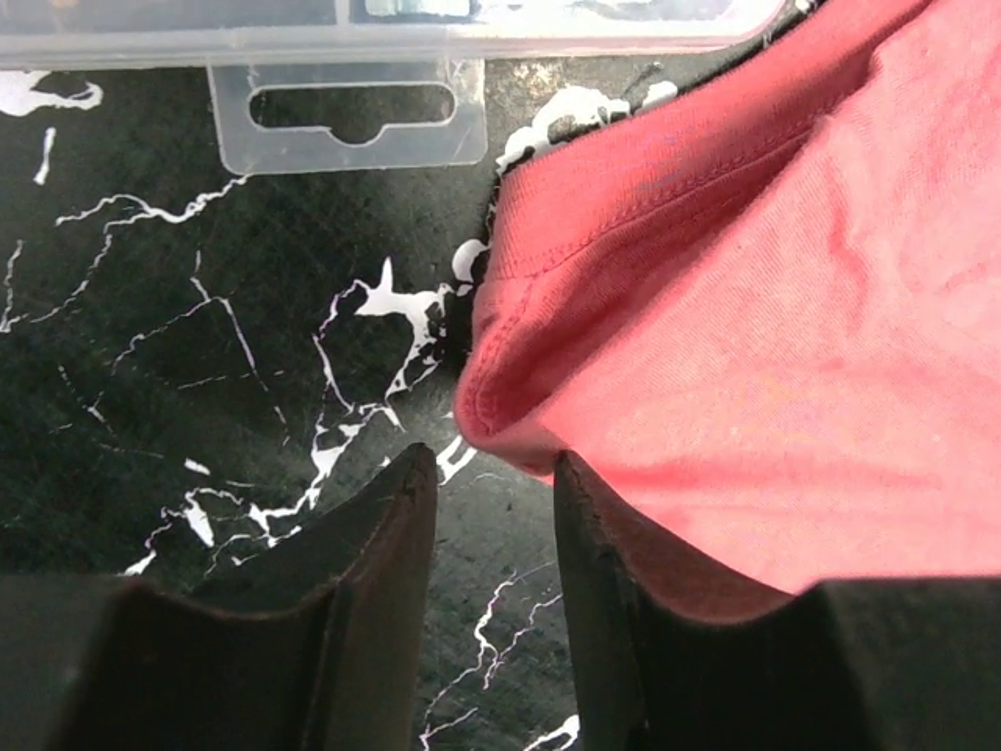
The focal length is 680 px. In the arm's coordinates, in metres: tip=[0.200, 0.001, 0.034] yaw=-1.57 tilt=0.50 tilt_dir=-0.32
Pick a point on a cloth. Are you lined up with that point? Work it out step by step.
Cloth: pixel (825, 313)
Going straight down, the gripper lands at: (486, 444)
Gap right in the picture ≈ 0.086 m
Gap up in the picture ≈ 0.025 m
Picture right, in the arm's axes = (cos(yaw), sin(yaw)) = (cos(-1.57), sin(-1.57)) = (0.001, -1.000)
Picture up, in the arm's axes = (-sin(yaw), cos(yaw)) = (1.000, 0.001)
Move = gap right * picture right + gap up * picture up = 0.086 * (0.001, -1.000) + 0.025 * (1.000, 0.001) = (0.025, -0.086) m
New position = tip + move = (0.200, 0.001) + (0.025, -0.086) = (0.225, -0.085) m
Distance to move = sqrt(0.025^2 + (-0.086)^2) = 0.090 m
Lined up (within 0.02 m)? 0.090 >= 0.02, so no
